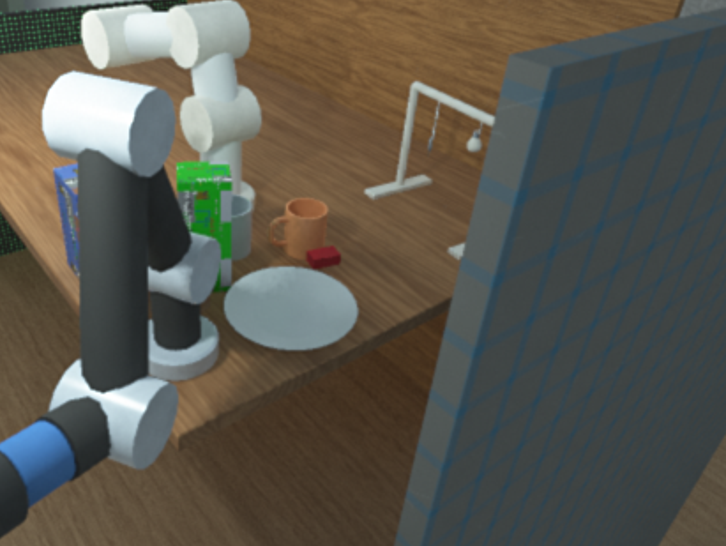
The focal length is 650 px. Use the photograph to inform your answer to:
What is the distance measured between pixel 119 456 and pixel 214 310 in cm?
41.1

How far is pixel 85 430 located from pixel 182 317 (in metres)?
0.275

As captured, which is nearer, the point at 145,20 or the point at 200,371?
the point at 200,371

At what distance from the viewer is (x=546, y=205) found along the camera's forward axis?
1.029 feet

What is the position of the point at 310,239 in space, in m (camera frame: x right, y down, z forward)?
(-0.092, -0.058, 1.101)

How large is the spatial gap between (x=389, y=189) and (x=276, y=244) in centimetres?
33.9

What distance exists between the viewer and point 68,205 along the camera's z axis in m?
0.922

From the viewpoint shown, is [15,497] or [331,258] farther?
[331,258]

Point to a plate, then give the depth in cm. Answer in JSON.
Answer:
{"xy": [290, 308], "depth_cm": 100.2}

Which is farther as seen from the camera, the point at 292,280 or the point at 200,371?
the point at 292,280

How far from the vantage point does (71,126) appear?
0.561m

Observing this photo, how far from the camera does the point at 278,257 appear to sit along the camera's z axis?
44.12 inches

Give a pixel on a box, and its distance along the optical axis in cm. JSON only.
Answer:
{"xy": [209, 209], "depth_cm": 92.8}

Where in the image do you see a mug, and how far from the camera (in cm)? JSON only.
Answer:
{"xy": [301, 230], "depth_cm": 109.0}

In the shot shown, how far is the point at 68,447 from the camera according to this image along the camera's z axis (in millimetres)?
543

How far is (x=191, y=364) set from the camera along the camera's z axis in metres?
0.841

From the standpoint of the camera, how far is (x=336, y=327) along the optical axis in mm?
964

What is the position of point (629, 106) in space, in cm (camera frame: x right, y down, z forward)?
(12.7, -8.0, 32.2)

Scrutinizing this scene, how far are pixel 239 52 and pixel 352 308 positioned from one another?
1.606 feet

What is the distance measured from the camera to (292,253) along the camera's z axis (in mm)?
1122
